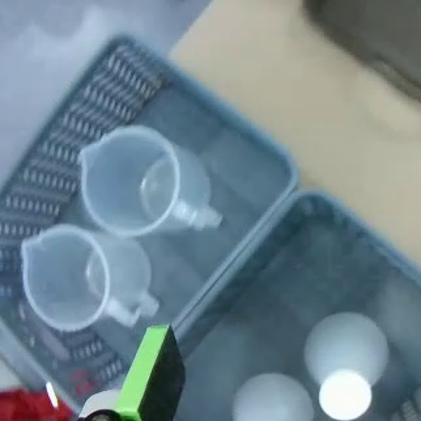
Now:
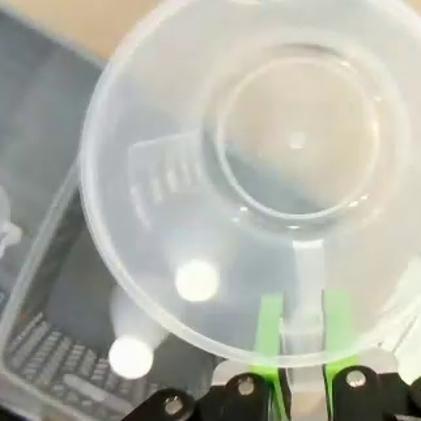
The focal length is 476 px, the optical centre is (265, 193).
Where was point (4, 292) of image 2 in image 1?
[122, 361]
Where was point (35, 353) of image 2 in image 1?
out of view
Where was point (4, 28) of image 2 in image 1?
[178, 97]
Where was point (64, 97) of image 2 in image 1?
[230, 179]
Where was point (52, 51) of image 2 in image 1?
[225, 130]
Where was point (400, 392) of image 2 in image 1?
on the gripper
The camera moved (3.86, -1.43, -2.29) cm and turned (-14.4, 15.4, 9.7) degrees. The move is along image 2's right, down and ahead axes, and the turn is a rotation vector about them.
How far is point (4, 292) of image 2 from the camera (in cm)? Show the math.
Match in image 1: (122, 361)
Lens distortion: too large to triangulate
Depth ≈ 50.3 cm
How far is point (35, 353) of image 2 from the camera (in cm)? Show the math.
Match in image 1: out of view, so can't triangulate
Depth ≈ 45.4 cm
